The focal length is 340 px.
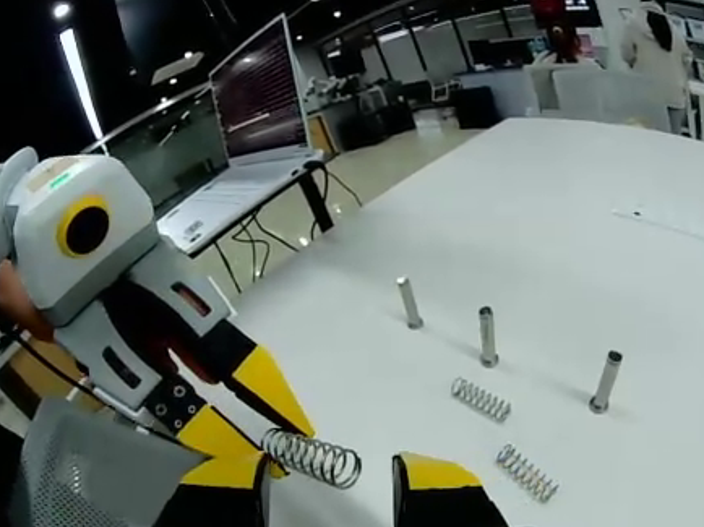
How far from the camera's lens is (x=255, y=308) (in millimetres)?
488

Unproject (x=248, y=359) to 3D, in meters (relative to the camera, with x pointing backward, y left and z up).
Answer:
(-0.144, 0.046, -0.042)

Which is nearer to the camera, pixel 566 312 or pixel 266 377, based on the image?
pixel 266 377

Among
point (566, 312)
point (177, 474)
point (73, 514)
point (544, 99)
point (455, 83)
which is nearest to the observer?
point (73, 514)

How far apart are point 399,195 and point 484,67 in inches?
185.19

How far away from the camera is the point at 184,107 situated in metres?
5.012

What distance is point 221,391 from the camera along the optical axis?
357 millimetres

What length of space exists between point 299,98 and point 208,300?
41.9 centimetres

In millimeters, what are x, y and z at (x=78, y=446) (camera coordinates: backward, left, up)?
(-171, 208, -133)

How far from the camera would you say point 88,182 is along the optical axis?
10.5 centimetres

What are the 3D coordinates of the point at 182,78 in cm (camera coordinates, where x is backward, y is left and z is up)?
(-471.8, 274.5, 326.1)

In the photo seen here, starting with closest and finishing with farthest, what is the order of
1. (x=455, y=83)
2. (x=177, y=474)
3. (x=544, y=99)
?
1. (x=177, y=474)
2. (x=544, y=99)
3. (x=455, y=83)

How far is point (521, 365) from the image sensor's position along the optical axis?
0.851 ft

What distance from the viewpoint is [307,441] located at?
124 mm

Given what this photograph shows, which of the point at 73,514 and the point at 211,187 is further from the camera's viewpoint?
the point at 211,187

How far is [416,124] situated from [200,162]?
3.619m

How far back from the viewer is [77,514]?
0.123 metres

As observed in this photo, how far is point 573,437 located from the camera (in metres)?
0.187

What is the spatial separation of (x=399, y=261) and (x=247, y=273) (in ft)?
7.748

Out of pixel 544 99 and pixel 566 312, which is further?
pixel 544 99

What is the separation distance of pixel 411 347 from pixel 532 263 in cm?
18.2

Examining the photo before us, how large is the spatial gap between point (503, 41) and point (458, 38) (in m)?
0.780

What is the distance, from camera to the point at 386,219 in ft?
1.961
